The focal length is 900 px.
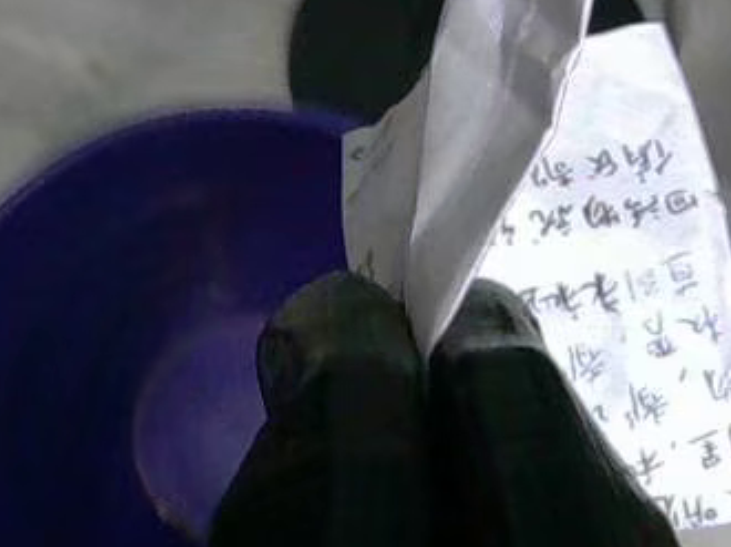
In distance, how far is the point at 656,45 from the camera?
0.410 ft

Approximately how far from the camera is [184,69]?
2.316 feet

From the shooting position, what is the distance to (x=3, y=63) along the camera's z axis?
2.267 feet

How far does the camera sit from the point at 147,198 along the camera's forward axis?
42.4cm

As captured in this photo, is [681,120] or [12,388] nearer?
[681,120]

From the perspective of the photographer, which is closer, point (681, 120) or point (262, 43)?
point (681, 120)

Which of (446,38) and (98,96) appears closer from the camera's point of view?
(446,38)

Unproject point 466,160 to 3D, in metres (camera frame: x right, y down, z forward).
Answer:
(0.010, -0.011, 0.091)

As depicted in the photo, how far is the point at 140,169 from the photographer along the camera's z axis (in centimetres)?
40.0

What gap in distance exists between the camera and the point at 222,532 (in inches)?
2.49

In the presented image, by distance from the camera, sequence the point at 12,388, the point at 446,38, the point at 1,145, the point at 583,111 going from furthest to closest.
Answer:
1. the point at 1,145
2. the point at 12,388
3. the point at 583,111
4. the point at 446,38

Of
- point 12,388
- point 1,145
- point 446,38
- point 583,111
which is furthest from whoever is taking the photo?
point 1,145

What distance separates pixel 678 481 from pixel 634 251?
32 mm

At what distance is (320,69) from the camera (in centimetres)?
69.4

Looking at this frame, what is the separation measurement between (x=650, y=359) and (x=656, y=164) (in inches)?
1.06

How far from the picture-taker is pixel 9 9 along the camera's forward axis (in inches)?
27.53

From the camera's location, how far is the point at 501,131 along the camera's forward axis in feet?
0.293

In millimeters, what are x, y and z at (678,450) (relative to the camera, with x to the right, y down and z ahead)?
(43, 24, 126)

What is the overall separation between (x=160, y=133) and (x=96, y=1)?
0.386 meters

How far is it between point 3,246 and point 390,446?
1.112ft

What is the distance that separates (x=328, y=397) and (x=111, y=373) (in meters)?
0.527

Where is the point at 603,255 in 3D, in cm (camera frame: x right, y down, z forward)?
(3.3, -0.2, 12.6)
